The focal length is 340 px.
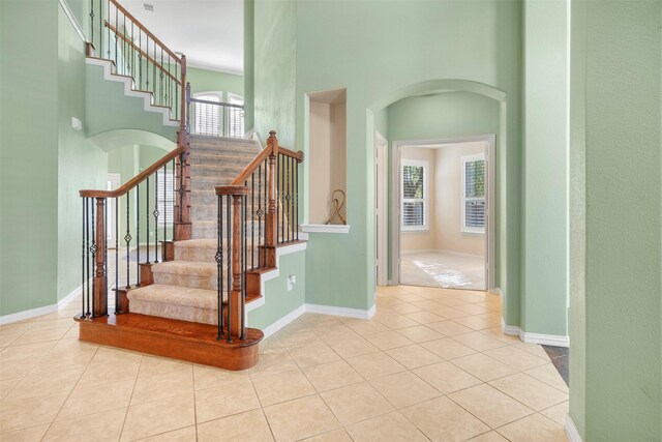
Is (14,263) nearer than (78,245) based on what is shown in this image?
Yes

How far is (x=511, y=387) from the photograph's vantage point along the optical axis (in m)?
2.15

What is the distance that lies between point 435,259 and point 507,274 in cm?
496

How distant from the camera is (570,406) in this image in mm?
1718

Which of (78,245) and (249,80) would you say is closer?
(78,245)

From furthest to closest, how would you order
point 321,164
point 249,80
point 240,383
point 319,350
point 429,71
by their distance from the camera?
point 249,80 → point 321,164 → point 429,71 → point 319,350 → point 240,383

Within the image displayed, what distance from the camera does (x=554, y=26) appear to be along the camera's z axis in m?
2.80

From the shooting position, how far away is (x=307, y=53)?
3744 mm

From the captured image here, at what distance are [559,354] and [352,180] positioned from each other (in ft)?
7.72

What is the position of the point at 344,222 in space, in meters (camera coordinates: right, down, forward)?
(0.16, 0.01, 3.79)

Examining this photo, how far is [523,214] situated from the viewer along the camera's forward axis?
2.95 m

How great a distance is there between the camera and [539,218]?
9.44 feet

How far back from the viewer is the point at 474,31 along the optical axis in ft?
10.3

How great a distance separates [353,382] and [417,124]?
3.94 meters

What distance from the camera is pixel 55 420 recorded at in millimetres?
1783

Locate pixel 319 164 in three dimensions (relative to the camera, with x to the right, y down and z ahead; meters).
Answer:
(-0.14, -0.69, 4.08)

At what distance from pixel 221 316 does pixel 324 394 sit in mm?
925

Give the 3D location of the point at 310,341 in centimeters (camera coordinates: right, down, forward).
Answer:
(-17, 103, 291)

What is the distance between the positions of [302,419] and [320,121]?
10.6ft

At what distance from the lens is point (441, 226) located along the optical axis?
9086 mm

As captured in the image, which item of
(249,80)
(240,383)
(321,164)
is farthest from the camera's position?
(249,80)

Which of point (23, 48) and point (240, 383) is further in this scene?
point (23, 48)

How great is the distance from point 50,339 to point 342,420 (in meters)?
2.73
